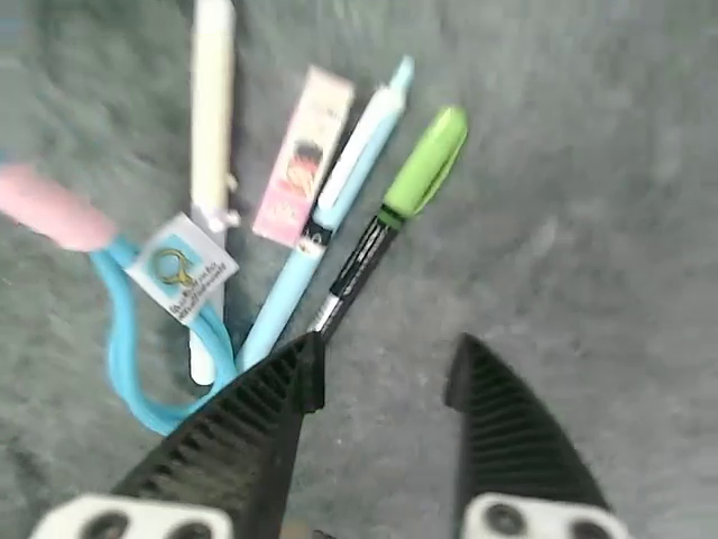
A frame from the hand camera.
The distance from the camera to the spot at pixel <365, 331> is 202 millimetres.
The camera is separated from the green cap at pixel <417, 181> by 181 millimetres.
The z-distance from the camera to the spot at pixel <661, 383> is 213 millimetres.
